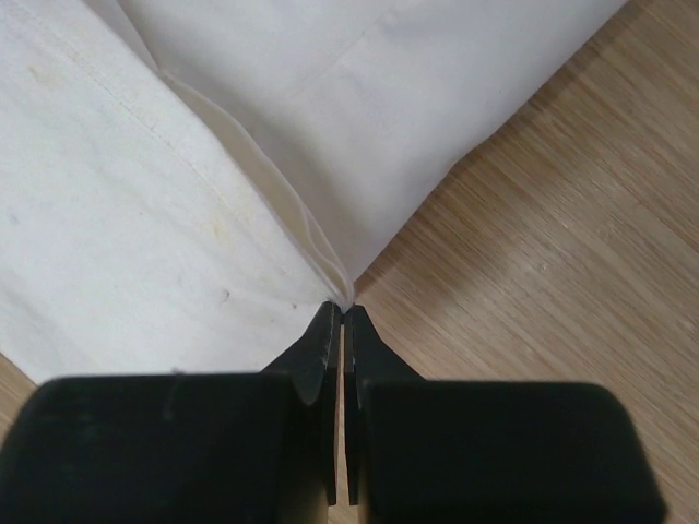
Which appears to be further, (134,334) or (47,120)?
(134,334)

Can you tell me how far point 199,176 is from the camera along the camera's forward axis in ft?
0.519

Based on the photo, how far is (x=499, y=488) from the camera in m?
0.030

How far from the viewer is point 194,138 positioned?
15.1cm

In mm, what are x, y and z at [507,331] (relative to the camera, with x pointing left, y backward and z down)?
(-66, -181, 30)

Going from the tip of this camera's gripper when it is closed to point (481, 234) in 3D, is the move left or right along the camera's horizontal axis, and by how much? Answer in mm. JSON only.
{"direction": "right", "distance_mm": 54}

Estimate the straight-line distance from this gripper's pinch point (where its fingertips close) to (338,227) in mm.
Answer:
37

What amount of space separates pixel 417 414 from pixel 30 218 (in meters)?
0.244

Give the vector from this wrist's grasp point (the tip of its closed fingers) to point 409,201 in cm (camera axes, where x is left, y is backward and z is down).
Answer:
(-2.5, -1.5, -4.1)

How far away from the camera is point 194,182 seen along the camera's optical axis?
16.1 centimetres

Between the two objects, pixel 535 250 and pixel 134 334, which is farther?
pixel 134 334

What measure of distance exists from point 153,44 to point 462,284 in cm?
15.6

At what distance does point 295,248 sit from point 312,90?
0.059m

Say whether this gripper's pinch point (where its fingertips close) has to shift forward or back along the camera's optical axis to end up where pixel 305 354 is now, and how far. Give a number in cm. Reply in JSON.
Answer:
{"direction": "back", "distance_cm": 5.4}

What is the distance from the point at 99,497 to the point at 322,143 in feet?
0.481

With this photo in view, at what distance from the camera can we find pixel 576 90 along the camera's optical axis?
145 millimetres

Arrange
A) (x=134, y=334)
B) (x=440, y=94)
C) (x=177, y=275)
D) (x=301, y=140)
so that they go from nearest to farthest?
(x=440, y=94)
(x=301, y=140)
(x=177, y=275)
(x=134, y=334)

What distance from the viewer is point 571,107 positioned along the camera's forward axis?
147 millimetres

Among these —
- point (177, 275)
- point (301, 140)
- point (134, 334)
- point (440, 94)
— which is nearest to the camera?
point (440, 94)

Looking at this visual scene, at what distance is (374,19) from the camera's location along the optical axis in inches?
5.57

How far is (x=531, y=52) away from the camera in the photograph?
0.429 feet

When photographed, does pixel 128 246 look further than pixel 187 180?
Yes

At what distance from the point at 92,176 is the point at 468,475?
0.205 metres

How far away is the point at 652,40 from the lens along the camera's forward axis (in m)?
0.134

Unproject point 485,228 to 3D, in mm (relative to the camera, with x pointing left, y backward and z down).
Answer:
(-53, -169, -13)

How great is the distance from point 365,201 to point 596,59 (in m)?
0.091

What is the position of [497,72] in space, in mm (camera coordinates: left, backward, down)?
(-46, -135, -60)
